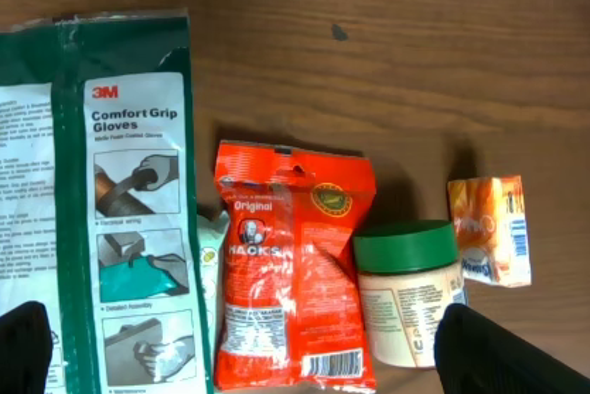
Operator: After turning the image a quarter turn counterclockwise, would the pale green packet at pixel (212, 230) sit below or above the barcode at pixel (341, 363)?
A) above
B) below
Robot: B)
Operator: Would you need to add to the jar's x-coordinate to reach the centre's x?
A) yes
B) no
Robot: B)
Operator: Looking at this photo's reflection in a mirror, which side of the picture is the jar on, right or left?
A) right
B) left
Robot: B)
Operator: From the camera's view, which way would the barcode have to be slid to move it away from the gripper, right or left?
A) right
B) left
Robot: A)
